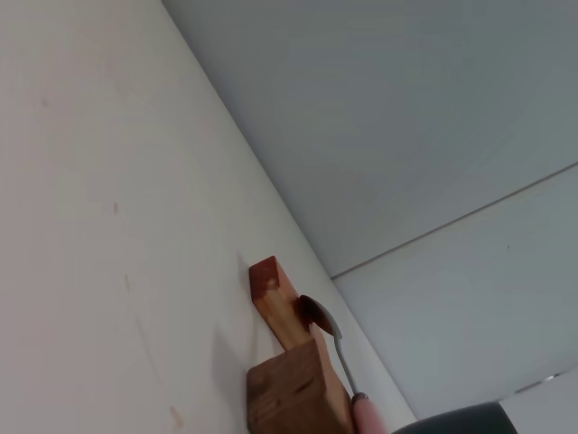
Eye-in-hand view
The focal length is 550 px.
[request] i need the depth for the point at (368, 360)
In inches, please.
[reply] The point at (368, 360) is at a depth of 24.4 in.
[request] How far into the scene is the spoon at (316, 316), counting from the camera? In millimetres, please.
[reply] Measured from the camera, the spoon at (316, 316) is 289 mm away.
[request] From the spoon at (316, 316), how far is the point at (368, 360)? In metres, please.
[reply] distance from the spoon at (316, 316) to the point at (368, 360) is roughly 0.358 m
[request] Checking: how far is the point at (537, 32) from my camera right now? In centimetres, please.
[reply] The camera is separated from the point at (537, 32) by 52.0 cm.
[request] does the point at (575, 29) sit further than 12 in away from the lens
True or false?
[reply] true
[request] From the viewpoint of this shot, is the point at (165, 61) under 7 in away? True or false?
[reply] false
